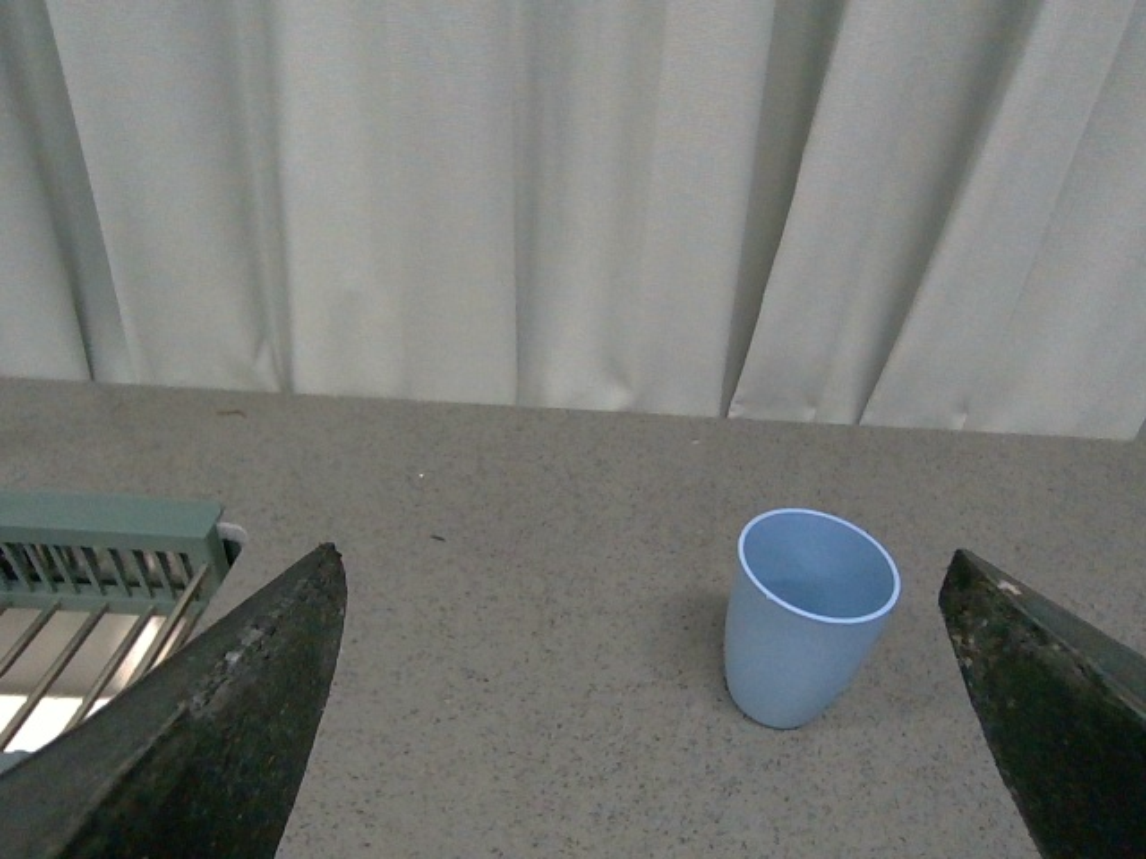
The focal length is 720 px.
Someone wants to drag the blue cup to the pale green slatted rack located at column 97, row 555. Do they drag it right or left in the picture?
left
In the robot's view, is the blue cup wider than 20 cm? Answer yes or no.
no
Would a robot that picked up the pale green slatted rack located at column 97, row 555 and carried it to the blue cup need to move it farther from the camera or closer to the camera?
closer
